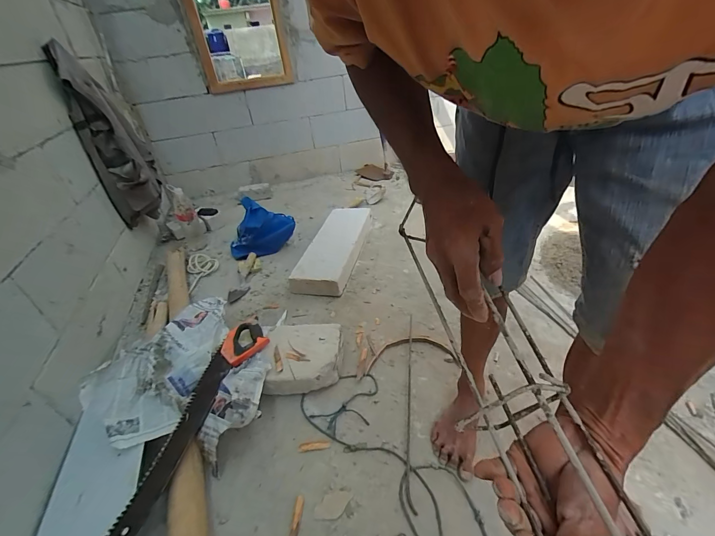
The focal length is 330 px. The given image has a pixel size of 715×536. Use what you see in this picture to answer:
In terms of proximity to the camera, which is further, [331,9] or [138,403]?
[138,403]

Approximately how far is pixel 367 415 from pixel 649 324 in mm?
713

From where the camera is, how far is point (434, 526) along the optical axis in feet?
2.12

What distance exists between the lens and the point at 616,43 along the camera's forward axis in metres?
0.17

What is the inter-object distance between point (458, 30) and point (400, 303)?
1.02 metres

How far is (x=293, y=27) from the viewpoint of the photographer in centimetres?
196.5

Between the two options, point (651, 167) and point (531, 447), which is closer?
point (531, 447)

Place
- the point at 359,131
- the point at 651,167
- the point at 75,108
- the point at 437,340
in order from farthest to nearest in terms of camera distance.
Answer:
the point at 359,131
the point at 75,108
the point at 437,340
the point at 651,167

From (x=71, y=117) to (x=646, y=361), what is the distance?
6.003ft

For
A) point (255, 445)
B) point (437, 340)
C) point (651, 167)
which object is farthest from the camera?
point (437, 340)

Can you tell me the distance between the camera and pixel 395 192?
2083mm

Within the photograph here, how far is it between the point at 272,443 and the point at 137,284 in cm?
102.5

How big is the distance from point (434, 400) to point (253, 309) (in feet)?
2.42

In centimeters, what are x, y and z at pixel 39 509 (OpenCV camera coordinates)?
(-70.2, 53.3, 72.7)

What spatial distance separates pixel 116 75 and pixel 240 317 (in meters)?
1.67

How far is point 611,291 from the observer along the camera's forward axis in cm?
45.2

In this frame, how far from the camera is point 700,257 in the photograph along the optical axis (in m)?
0.24

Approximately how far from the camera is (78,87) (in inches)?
48.86

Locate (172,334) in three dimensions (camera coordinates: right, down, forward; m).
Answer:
(-0.532, 0.192, 0.945)

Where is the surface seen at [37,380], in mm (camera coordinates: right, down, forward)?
(-763, 269, 786)

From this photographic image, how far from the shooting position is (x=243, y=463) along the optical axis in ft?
2.56

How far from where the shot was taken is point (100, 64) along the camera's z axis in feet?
5.65

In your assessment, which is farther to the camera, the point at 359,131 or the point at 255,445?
the point at 359,131
